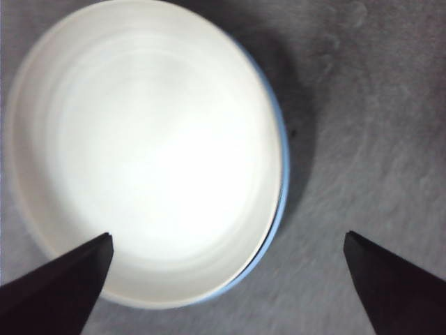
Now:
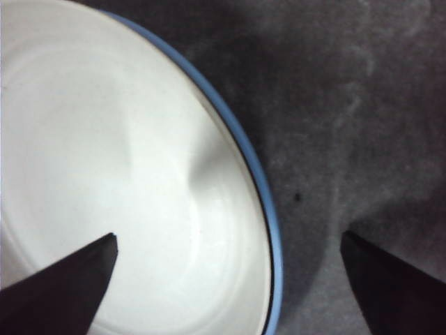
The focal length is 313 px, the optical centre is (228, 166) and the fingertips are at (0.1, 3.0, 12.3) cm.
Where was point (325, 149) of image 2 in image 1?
[311, 98]
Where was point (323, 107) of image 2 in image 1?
[309, 71]
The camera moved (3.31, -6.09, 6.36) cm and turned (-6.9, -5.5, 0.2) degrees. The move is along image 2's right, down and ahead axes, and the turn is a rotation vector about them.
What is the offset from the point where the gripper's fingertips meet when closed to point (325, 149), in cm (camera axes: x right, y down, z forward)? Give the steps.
In image 1: (311, 98)
Lens distortion: small
Without the rotation = (311, 98) rotated by (6.9, 5.5, -0.2) degrees = (347, 54)
Disparity in y = 54 − 149 = -95 px
Pixels from centre = 54 − 166 = -112 px
Depth = (focal length × move down − pixels from centre × move ahead) ÷ disparity = (313 × (-6.09) − (-112) × 6.36) ÷ (-95) = (-1906.17 − (-712.32)) ÷ (-95) = -1193.85 ÷ (-95) = 12.6 cm
Right of the camera = (x − centre x) × depth ÷ focal length = (325 − 228) × 12.6 ÷ 313 = 3.9 cm
Down from the camera = (y − centre y) × depth ÷ focal length = (149 − 166) × 12.6 ÷ 313 = -0.7 cm
From the fingertips = (right, down, depth) − fingertips = (3.9, -0.7, 12.6) − (0.1, 3.0, 12.3) = (3.8, -3.7, 0.3) cm
Is that point where the fingertips would close? no
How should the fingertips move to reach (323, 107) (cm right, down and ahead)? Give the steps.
In image 1: (309, 71)
Lens distortion: small
Without the rotation = (309, 71) rotated by (6.9, 5.5, -0.2) degrees = (346, 24)
Disparity in y = 24 − 107 = -83 px
Pixels from centre = 24 − 166 = -142 px
Depth = (focal length × move down − pixels from centre × move ahead) ÷ disparity = (313 × (-6.09) − (-142) × 6.36) ÷ (-83) = (-1906.17 − (-903.12)) ÷ (-83) = -1003.05 ÷ (-83) = 12.1 cm
Right of the camera = (x − centre x) × depth ÷ focal length = (323 − 228) × 12.1 ÷ 313 = 3.7 cm
Down from the camera = (y − centre y) × depth ÷ focal length = (107 − 166) × 12.1 ÷ 313 = -2.3 cm
From the fingertips = (right, down, depth) − fingertips = (3.7, -2.3, 12.1) − (0.1, 3.0, 12.3) = (3.6, -5.3, -0.2) cm
Is that point where the fingertips would close? no
